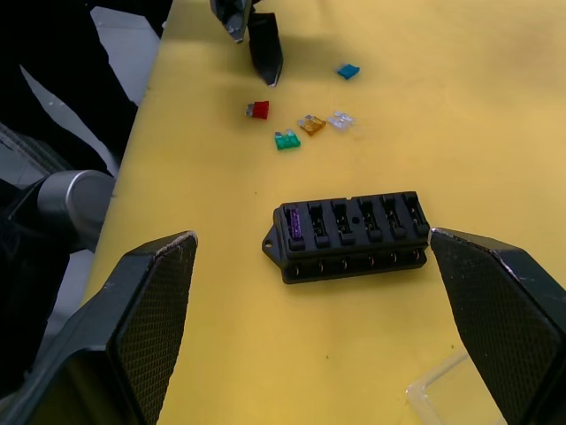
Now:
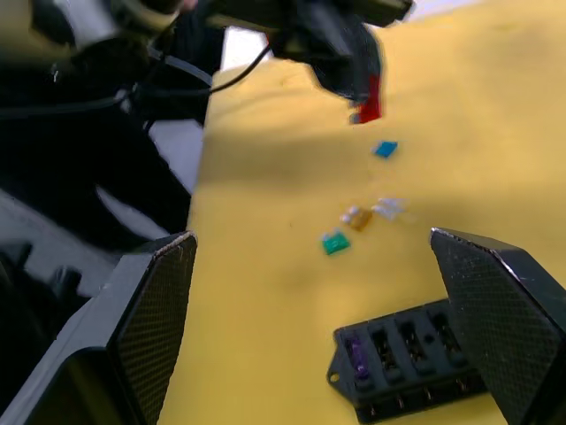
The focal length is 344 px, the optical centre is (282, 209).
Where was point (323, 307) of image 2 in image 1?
[267, 191]
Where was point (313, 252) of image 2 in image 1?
[265, 145]
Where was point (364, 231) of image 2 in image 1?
[316, 136]
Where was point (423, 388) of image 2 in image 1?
[342, 257]
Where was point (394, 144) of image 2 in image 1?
[357, 69]
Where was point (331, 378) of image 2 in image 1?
[265, 245]
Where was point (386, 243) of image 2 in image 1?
[332, 149]
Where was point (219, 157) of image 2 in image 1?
[184, 43]
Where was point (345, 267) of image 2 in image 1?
[292, 162]
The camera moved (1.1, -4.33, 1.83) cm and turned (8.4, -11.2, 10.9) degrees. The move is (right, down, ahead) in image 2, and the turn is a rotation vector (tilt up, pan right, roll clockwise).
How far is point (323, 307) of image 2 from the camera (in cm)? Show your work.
Match in image 1: (267, 191)
Lens distortion: small
With the camera's turn undone = (267, 191) rotated by (-8.4, 11.2, -10.9) degrees = (336, 238)
Parallax in y = 238 − 307 = -69 px
Pixels from centre = 238 − 209 = 29 px
Depth = (focal length × move down − pixels from centre × move ahead) ÷ parallax = (344 × (-4.33) − 29 × 1.83) ÷ (-69) = (-1489.52 − 53.07) ÷ (-69) = -1542.59 ÷ (-69) = 22.4 cm
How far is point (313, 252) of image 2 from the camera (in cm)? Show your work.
Match in image 1: (265, 145)
Lens distortion: small
With the camera's turn undone = (265, 145) rotated by (-8.4, 11.2, -10.9) degrees = (325, 194)
Parallax in y = 194 − 252 = -58 px
Pixels from centre = 194 − 209 = -15 px
Depth = (focal length × move down − pixels from centre × move ahead) ÷ parallax = (344 × (-4.33) − (-15) × 1.83) ÷ (-58) = (-1489.52 − (-27.45)) ÷ (-58) = -1462.07 ÷ (-58) = 25.2 cm
